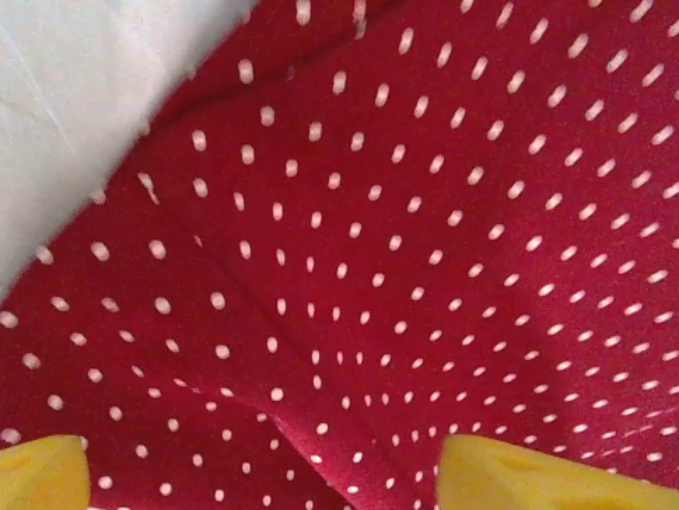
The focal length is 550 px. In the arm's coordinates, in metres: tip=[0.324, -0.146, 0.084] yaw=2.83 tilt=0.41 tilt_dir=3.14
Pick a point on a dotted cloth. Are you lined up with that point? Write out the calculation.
Dotted cloth: at (410, 223)
Spot straight below the gripper: (185, 341)
Error right in the image ≈ 0.063 m
Error up in the image ≈ 0.024 m
Image right, in the arm's axes = (cos(yaw), sin(yaw)) = (cos(2.83), sin(2.83)) = (-0.952, 0.307)
Image up, in the arm's axes = (-sin(yaw), cos(yaw)) = (-0.307, -0.952)
Move = error right * image right + error up * image up = 0.063 * (-0.952, 0.307) + 0.024 * (-0.307, -0.952) = (-0.067, -0.004) m
New position = tip + move = (0.324, -0.146) + (-0.067, -0.004) = (0.257, -0.150) m
Length of the move = sqrt((-0.067)^2 + (-0.004)^2) = 0.067 m
Lined up (within 0.02 m)? 0.067 >= 0.02, so no
